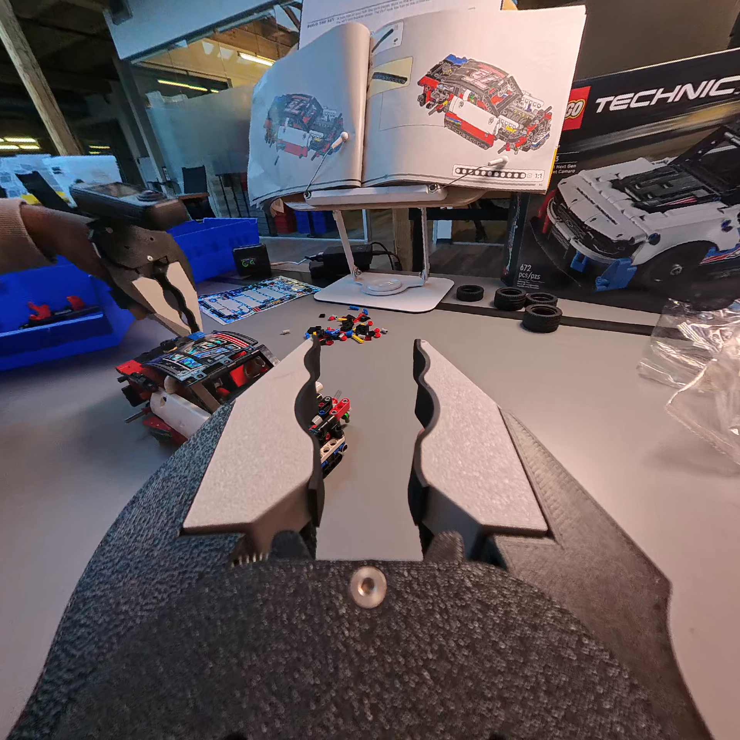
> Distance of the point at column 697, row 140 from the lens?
It's roughly 32.8 centimeters from the lens.
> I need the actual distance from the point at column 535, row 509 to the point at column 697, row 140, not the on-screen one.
About 49.0 centimeters.
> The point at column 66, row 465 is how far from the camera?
Roughly 26.7 centimeters.
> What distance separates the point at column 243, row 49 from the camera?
Depth: 427.6 centimeters.
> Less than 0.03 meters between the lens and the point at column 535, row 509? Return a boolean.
false
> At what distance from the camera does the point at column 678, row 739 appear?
It's roughly 3.9 centimeters from the lens.
